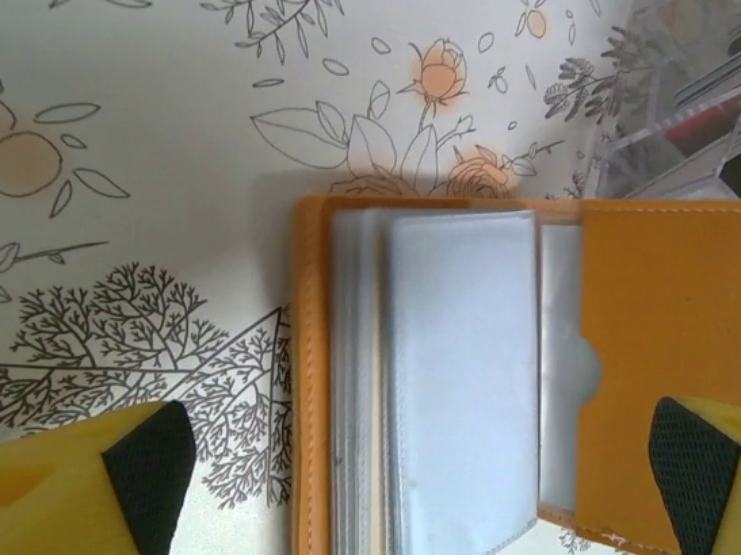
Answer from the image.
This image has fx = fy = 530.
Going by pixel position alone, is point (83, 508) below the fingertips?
yes
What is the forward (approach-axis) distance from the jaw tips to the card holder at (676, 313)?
approximately 55 millimetres
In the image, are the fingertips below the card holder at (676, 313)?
yes
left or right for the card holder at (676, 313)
right
